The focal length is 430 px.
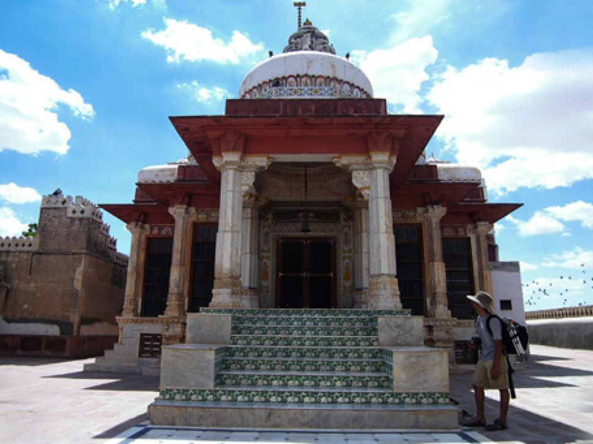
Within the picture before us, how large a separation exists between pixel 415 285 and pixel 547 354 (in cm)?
870

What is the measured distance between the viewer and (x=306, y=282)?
12.2 m

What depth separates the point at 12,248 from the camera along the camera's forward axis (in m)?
17.4

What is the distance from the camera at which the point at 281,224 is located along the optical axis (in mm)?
12507

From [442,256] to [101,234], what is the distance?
1404cm

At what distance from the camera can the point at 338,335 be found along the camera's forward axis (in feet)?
23.5

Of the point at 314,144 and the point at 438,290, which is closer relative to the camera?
the point at 314,144

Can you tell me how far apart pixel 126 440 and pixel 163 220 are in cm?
981

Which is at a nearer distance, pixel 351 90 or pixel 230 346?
pixel 230 346

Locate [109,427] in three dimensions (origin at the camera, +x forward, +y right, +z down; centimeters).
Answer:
(523, -230, 252)

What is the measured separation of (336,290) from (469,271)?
424 centimetres

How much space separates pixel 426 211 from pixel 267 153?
5651 mm

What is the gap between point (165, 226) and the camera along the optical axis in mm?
13726

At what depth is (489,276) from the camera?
12.7m

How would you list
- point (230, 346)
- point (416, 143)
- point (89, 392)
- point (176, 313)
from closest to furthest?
1. point (230, 346)
2. point (89, 392)
3. point (416, 143)
4. point (176, 313)

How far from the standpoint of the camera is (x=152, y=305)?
1314 cm

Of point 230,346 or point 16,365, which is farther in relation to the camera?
point 16,365

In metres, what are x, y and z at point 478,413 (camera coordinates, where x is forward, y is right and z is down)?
(5.40, 2.31, 2.44)

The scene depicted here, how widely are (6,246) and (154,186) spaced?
9481mm

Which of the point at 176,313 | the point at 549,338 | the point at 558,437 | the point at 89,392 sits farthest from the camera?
the point at 549,338

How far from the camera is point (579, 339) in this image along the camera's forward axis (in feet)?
63.4

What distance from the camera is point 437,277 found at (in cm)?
1197

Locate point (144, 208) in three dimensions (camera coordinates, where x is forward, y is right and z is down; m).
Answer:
(13.47, -4.81, -0.44)
